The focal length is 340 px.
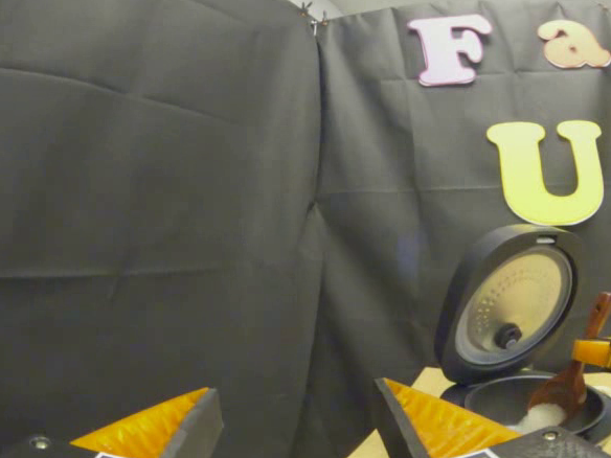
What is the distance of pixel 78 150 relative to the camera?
0.519 metres

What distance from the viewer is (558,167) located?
2.416 feet

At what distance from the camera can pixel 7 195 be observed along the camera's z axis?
16.03 inches

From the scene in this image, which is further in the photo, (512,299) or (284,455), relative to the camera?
(284,455)

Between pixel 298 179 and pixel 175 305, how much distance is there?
1.890ft

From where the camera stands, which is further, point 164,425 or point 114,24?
point 114,24

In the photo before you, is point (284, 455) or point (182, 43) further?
point (284, 455)

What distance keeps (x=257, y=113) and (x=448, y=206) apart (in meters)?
0.633

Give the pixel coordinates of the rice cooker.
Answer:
(530, 402)

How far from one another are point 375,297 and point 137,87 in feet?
2.973

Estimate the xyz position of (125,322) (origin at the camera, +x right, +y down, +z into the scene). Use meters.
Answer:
(-0.363, 0.219, 0.582)

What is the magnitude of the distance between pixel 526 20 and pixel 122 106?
4.423 feet

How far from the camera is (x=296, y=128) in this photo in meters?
1.047

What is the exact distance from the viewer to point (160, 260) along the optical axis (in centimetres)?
66.4

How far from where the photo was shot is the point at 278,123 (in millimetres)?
986

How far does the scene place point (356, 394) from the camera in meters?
0.995

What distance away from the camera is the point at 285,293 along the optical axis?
0.941m

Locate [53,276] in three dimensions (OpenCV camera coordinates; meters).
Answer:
(-0.459, 0.103, 0.479)
